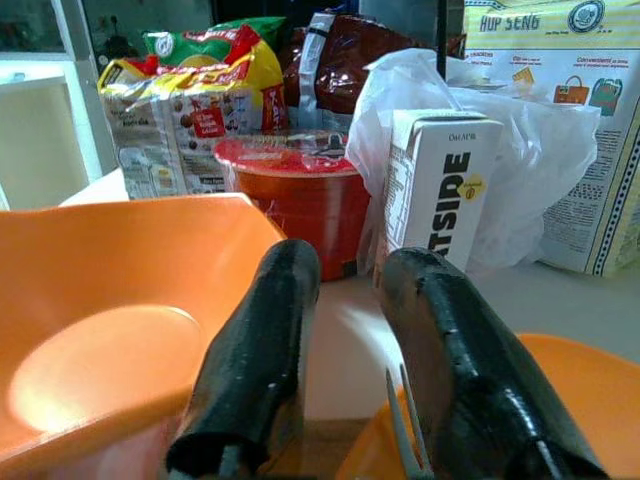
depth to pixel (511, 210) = 227 millimeters
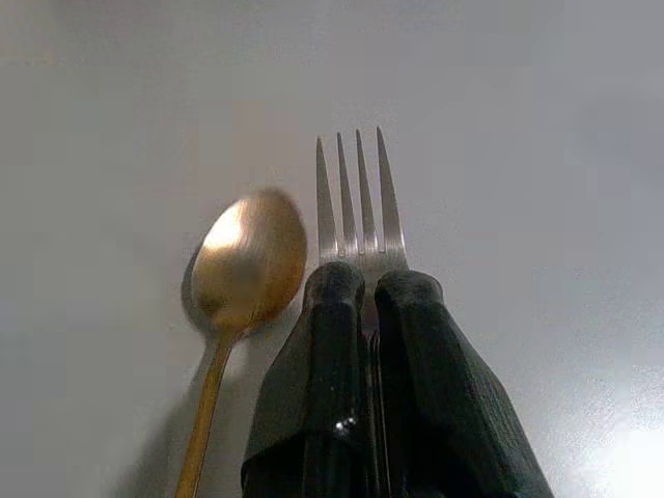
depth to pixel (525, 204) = 177 millimeters
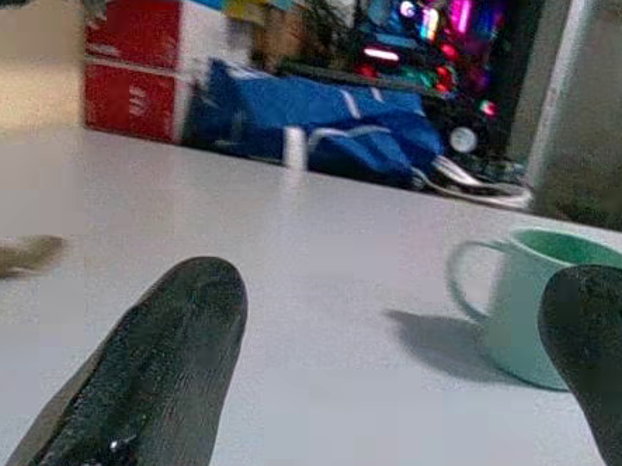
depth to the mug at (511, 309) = 330 millimeters
